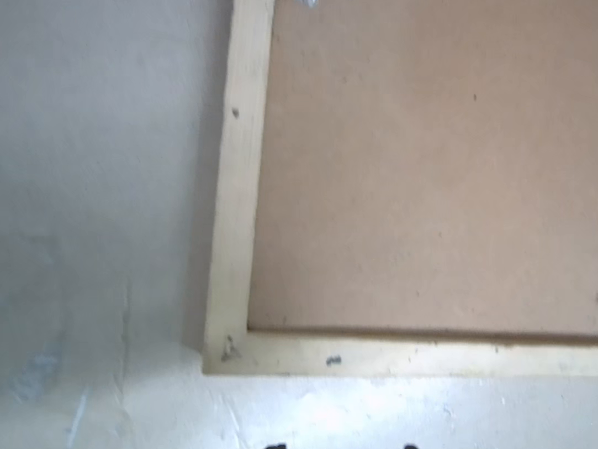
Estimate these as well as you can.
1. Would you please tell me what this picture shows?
The picture shows the corner of a pale wooden border around a flat brown panel, set against a scuffed grey surface.
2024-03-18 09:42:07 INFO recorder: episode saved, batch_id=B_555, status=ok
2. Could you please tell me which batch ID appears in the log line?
The batch ID is B_555.
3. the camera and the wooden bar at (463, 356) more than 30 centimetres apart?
nope
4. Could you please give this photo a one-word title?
Frame
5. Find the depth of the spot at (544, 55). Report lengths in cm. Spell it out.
eighteen centimetres
